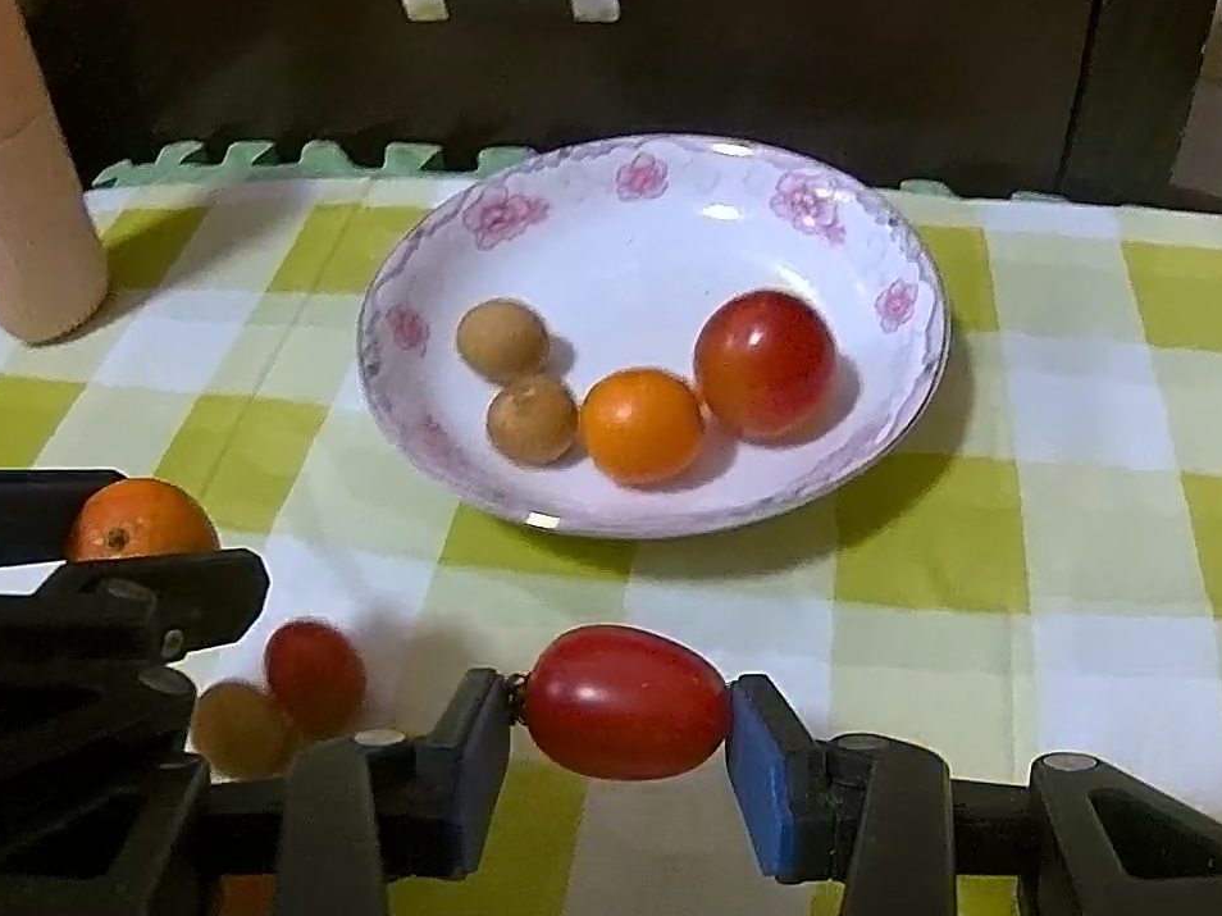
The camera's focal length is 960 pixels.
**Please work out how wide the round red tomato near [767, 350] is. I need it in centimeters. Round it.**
4cm or so.

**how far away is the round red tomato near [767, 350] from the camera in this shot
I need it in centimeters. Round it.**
26cm or so.

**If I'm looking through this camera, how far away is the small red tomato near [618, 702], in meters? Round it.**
Roughly 0.13m.

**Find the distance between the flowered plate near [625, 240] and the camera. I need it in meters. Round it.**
Roughly 0.34m.

